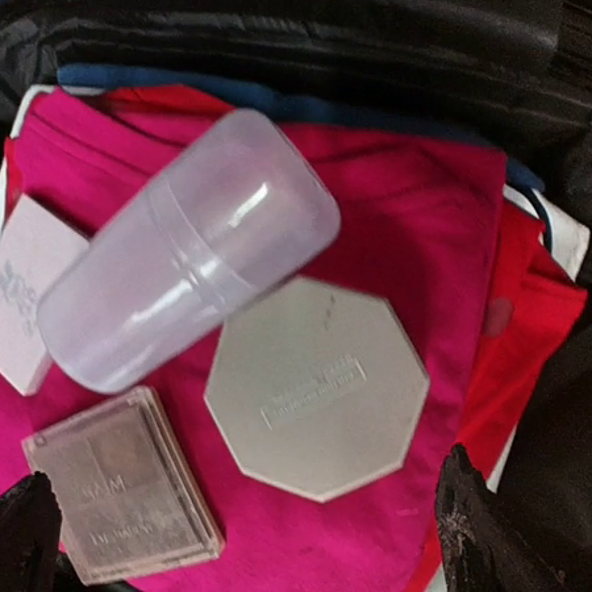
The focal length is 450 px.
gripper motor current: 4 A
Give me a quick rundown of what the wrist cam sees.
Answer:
A few small items are lying on a stack of folded fabric, with bright pink on top and red, white and blue layers showing beneath. There's a translucent capsule-shaped case, an octagonal beige case, a square brownish compact and a small white box. Black material surrounds the stack, and dark gripper tips show at the lower edges.
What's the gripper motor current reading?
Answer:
The gripper motor current reads 4 A.
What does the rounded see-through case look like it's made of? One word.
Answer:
plastic
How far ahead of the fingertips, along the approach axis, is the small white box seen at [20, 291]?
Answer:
Looks like 0.096 m.
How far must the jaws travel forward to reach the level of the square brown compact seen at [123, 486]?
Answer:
Still 0.041 m.
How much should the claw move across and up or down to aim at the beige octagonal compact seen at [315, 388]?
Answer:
Go 0.020 m right and 0.004 m up.
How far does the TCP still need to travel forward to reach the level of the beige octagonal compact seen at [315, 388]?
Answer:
0.037 m more.
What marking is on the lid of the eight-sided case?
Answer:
small embossed text in a rectangle
